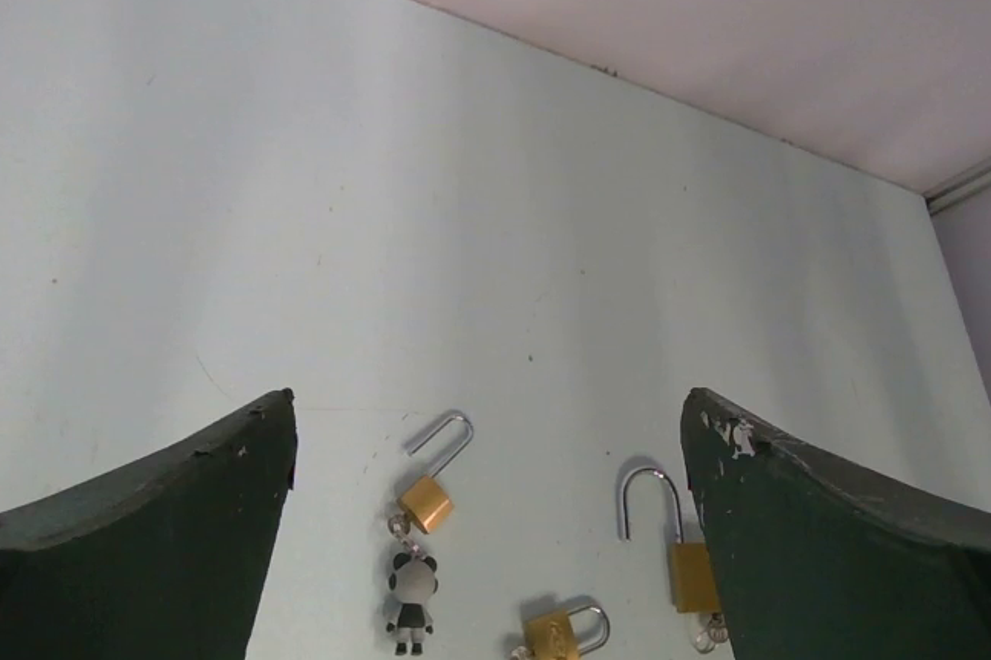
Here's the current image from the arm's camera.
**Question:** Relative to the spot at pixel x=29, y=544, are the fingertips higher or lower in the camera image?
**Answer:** higher

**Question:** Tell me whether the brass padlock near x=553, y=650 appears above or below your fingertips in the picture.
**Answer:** below

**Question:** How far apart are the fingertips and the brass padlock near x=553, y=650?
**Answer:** roughly 34.5 cm

